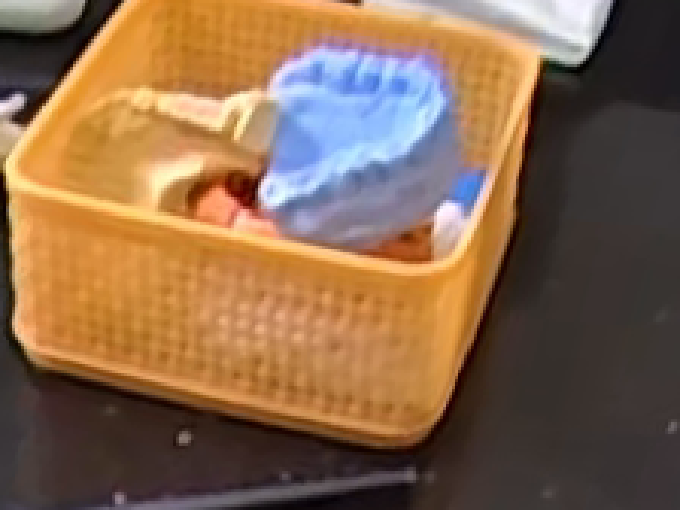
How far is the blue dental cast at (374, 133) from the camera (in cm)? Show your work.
Edges: (357, 45), (357, 250)
Physical size ≈ 5.8 cm
Size in the image = 250 - 45 = 205 px
Focal length ≈ 1900 px
Distance from the camera = focal length * physical size / size in the image = 1900 * 5.8 / 205 = 53.8 cm
